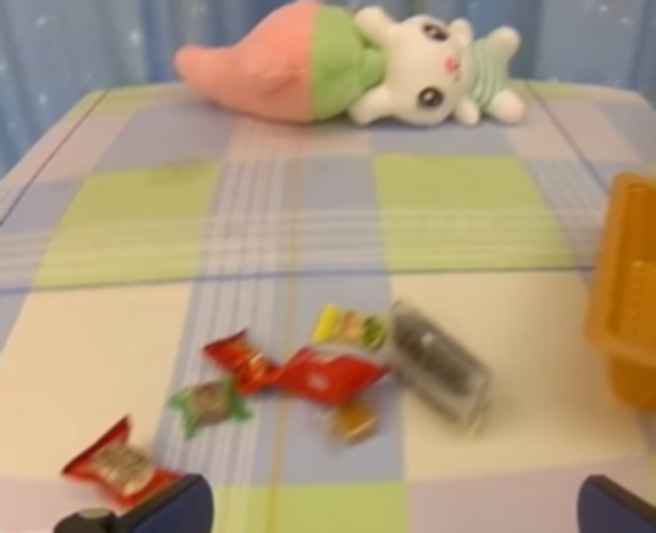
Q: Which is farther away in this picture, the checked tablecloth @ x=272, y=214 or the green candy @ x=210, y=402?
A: The checked tablecloth
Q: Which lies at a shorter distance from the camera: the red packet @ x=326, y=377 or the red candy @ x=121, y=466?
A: The red candy
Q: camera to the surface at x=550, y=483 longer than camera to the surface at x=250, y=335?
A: No
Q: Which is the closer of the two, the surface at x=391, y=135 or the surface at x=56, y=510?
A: The surface at x=56, y=510
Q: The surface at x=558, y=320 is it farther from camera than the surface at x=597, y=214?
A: No
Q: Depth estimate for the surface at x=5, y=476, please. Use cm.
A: 30.8 cm
